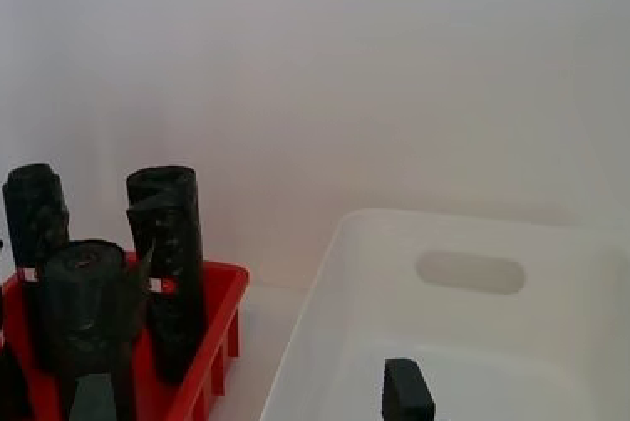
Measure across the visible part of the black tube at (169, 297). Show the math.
True size: about 16.0 cm
Endpoints: (159, 166), (177, 382)
Size in the image = sqrt((177 - 159)^2 + (382 - 166)^2) = 217 px
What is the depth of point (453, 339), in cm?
52.4
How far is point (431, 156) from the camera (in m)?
0.542
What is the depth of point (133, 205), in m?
0.432
